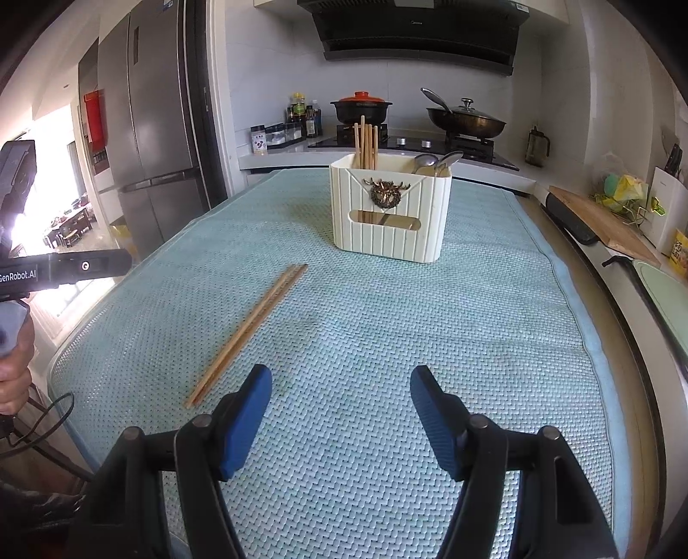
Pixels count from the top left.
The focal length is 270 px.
What's the range from the camera to the surface at [318, 81]? Reply in plain English. Answer: I'd estimate 1023 millimeters.
Judging from the image, how far is the surface at [388, 240] from the surface at [534, 181]? Reply in plain English. Answer: Roughly 639 millimeters.
distance from camera to the surface at [534, 181]? Reply in plain English. Answer: I'd estimate 587 millimeters.
